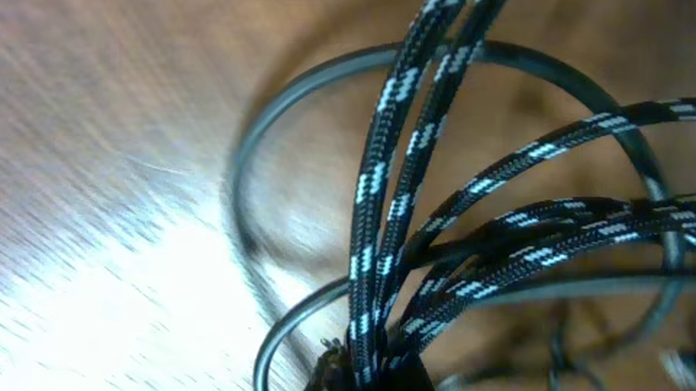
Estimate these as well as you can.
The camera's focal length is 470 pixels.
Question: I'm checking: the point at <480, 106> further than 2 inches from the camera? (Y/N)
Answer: Y

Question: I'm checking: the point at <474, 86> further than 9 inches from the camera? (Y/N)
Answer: N

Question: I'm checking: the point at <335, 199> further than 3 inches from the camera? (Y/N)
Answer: Y

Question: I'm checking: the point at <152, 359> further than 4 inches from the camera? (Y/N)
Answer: Y

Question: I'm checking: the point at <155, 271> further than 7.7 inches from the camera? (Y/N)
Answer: N

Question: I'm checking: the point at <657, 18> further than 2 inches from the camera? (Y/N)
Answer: Y

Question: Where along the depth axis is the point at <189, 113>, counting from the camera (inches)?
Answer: 3.9 inches

